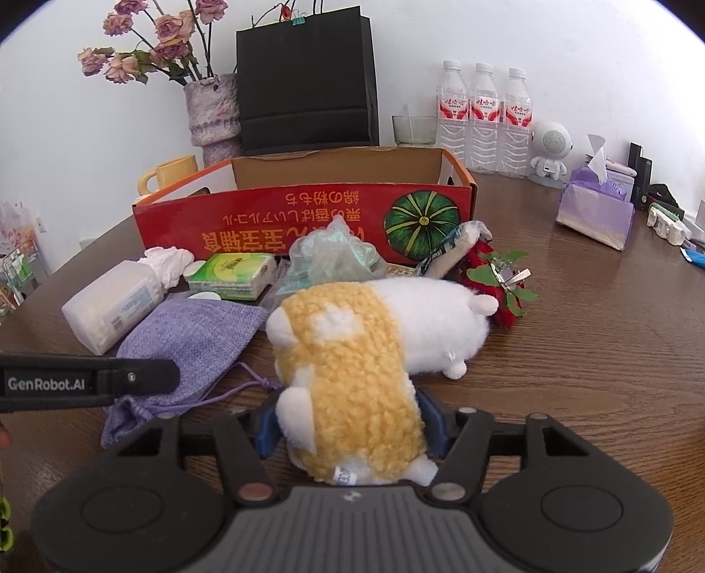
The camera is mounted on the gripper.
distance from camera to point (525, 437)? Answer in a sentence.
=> The z-distance from the camera to point (525, 437) is 7.6 cm.
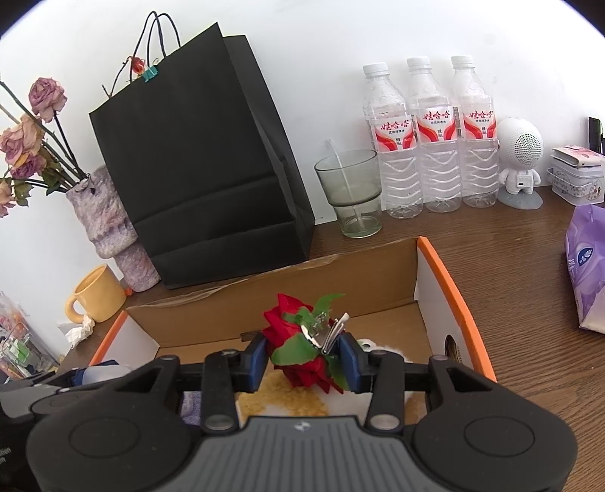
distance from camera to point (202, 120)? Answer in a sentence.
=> The z-distance from the camera to point (202, 120) is 28.1 cm.
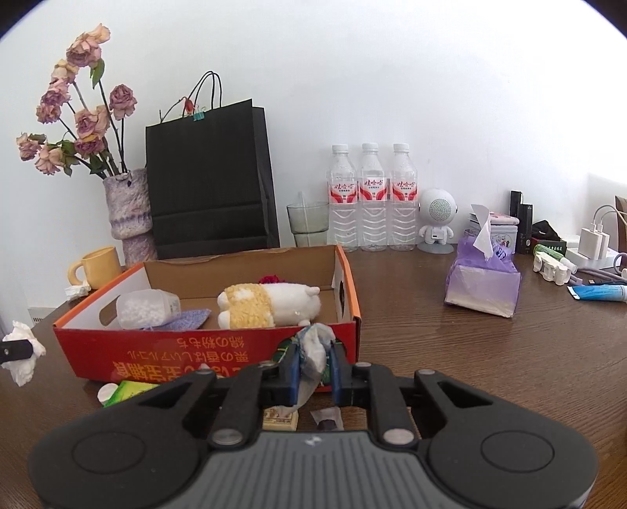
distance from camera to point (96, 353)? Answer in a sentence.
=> The z-distance from the camera to point (96, 353) is 22.9 cm.
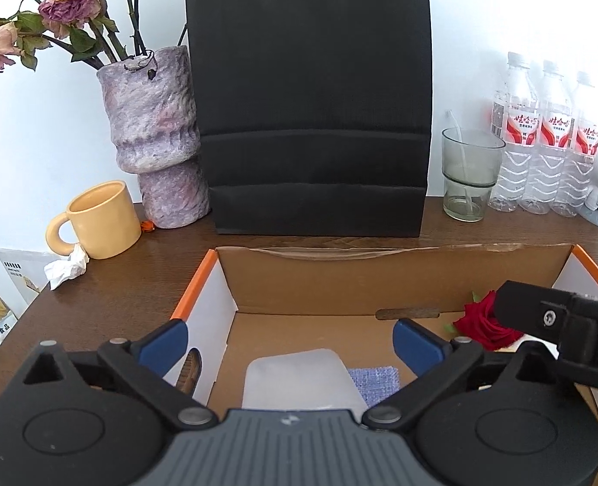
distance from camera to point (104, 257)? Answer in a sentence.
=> The z-distance from the camera to point (104, 257) is 38.4 cm.
